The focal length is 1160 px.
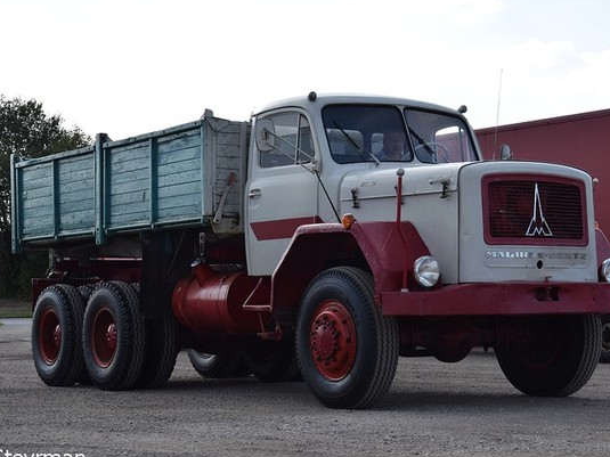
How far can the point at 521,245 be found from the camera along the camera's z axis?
936 cm

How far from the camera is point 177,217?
11.9m

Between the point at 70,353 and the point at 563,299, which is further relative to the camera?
the point at 70,353

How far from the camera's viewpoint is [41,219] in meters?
14.5

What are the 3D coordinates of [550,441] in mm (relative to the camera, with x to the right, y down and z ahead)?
(1597, 1390, 7547)

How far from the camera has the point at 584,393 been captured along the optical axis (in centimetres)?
1118

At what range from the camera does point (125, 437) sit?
8.17 m

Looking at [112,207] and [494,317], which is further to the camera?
[112,207]

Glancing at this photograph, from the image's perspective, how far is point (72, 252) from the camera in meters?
14.6

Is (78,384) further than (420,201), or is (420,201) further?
(78,384)

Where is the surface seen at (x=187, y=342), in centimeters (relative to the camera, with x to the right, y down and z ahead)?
(-130, 127, 1293)

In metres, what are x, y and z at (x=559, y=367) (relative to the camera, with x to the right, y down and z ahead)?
(2.31, 1.26, 10.53)

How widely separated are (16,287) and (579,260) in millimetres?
57517

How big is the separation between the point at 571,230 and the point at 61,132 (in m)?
63.2

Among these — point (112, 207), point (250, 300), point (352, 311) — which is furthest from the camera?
point (112, 207)

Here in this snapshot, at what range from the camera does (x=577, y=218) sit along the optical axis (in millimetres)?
9807

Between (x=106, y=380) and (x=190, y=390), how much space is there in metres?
0.93

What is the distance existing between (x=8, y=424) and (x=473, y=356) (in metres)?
10.5

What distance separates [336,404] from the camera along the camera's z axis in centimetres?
954

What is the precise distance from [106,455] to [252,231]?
4.28m

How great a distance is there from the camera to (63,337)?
13402 mm

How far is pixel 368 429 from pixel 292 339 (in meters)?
4.99

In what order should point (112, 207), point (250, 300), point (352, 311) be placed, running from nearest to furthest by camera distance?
point (352, 311) < point (250, 300) < point (112, 207)
